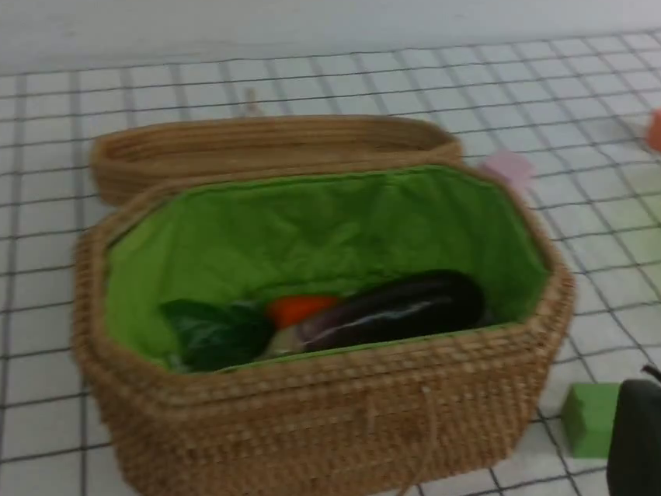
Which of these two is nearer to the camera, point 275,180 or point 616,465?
point 616,465

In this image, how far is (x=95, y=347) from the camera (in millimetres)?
334

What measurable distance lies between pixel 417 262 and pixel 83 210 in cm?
28.5

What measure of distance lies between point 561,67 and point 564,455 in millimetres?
520

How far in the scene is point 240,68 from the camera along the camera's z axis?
77.7cm

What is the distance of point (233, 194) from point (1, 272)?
214 mm

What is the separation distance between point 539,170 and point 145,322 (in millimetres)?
400

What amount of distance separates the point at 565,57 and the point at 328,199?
0.506m

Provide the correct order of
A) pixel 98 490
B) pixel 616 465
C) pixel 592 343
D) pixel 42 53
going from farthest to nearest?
pixel 42 53, pixel 592 343, pixel 98 490, pixel 616 465

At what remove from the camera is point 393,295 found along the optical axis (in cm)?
45.4

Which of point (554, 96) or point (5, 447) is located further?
point (554, 96)

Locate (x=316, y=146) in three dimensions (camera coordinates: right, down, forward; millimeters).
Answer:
(-12, -87, 607)

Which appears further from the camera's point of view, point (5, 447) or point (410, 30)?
point (410, 30)

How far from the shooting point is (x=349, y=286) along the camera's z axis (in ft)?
1.631

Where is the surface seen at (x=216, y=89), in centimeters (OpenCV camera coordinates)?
(-11.7, -16.4, 74.3)

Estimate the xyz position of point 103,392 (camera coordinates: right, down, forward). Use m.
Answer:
(-0.102, 0.065, 0.328)

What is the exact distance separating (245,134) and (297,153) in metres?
0.047

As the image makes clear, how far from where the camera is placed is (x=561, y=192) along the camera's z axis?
0.635 meters

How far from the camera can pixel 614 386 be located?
0.435m

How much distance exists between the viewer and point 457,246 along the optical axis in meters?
0.459

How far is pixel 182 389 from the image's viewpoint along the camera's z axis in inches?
12.54

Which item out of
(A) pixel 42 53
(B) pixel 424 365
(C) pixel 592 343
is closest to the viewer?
(B) pixel 424 365

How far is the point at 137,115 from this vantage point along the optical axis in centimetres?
69.9
